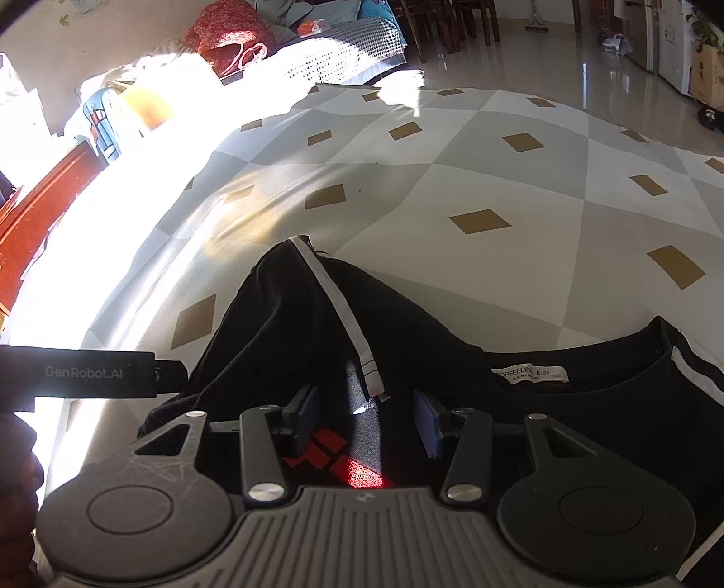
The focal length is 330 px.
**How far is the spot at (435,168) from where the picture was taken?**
About 34.4 cm.

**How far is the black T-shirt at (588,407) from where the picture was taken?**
About 12.1 cm.

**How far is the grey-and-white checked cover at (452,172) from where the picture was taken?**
About 33.1 cm.

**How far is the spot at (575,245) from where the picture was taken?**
About 20.9 cm.

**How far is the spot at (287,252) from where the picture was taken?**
About 21.5 cm.

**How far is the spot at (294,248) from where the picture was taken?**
About 21.6 cm.

